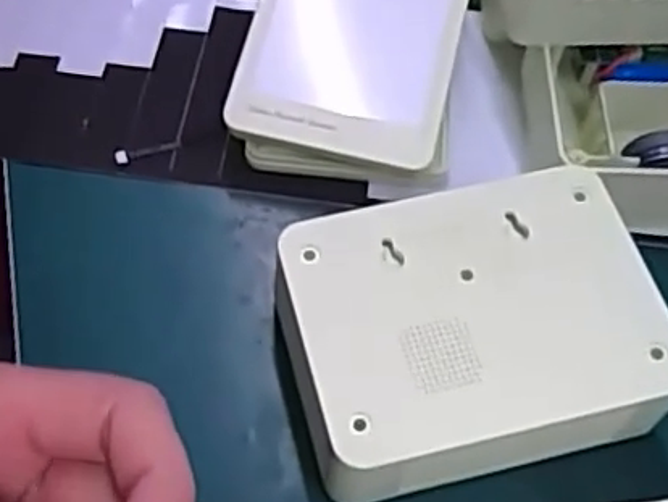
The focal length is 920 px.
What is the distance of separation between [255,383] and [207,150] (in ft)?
0.388

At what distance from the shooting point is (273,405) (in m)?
0.398

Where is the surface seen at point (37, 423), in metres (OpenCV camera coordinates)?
(-0.071, 0.041, 0.218)

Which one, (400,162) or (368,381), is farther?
(400,162)

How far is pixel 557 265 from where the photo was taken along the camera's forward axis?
374mm

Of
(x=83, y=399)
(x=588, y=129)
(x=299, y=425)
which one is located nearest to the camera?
(x=83, y=399)

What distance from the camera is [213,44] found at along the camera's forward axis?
1.584ft

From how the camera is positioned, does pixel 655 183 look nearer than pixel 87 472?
No

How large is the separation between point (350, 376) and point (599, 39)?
0.201m

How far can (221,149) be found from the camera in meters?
0.446

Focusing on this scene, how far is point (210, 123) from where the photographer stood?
0.451 metres

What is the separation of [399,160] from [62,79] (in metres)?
0.186

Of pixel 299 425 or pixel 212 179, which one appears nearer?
pixel 299 425

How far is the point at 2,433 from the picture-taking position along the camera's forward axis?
21.8 cm

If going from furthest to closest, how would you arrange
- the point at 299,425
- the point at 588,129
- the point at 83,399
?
the point at 588,129 > the point at 299,425 > the point at 83,399

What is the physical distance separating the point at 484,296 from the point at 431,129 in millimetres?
91

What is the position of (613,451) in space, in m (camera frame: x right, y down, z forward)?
(0.113, 0.081, 0.390)

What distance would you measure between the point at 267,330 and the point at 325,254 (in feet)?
0.205

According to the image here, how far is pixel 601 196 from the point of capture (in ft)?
1.266

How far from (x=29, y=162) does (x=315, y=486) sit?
21.1 cm

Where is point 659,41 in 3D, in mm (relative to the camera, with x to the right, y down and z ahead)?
(149, -97, 429)

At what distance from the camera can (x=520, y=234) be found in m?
0.379

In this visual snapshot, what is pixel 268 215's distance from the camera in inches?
17.41
